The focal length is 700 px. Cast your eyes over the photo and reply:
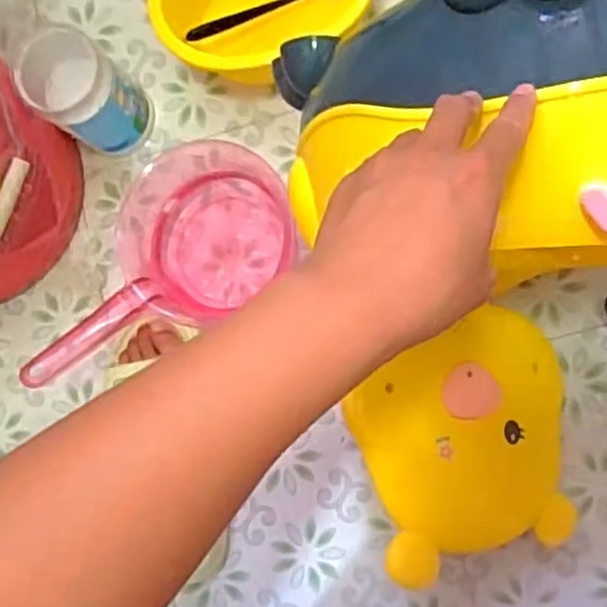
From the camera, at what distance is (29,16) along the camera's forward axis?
2.760 ft

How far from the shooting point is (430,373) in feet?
1.916

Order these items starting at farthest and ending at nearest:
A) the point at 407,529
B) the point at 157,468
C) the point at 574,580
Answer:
the point at 574,580 > the point at 407,529 > the point at 157,468

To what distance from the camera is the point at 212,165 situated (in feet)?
2.524

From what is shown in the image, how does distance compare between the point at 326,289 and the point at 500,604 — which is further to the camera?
the point at 500,604

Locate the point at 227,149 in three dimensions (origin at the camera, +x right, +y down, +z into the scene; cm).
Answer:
(-7.7, -16.0, 77.4)

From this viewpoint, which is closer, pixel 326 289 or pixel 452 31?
pixel 326 289

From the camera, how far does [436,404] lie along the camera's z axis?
58.0 cm

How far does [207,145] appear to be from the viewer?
2.557 ft

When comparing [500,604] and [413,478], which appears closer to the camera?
[413,478]

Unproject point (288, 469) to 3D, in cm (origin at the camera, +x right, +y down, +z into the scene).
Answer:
(-1.5, 17.2, 71.9)

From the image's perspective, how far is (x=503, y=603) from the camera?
2.170 feet

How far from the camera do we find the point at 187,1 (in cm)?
73.2

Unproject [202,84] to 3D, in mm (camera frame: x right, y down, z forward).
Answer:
(-105, -233, 798)

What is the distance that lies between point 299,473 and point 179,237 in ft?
0.898

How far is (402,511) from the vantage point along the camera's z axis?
556 millimetres

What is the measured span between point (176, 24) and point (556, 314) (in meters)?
0.471

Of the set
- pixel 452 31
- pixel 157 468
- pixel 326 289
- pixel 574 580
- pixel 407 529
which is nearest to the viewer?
pixel 157 468

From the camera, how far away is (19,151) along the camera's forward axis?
2.234ft

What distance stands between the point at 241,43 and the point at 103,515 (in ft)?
2.097

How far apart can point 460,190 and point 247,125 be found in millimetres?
540

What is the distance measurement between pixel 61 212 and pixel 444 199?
0.583 meters

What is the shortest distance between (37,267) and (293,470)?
345mm
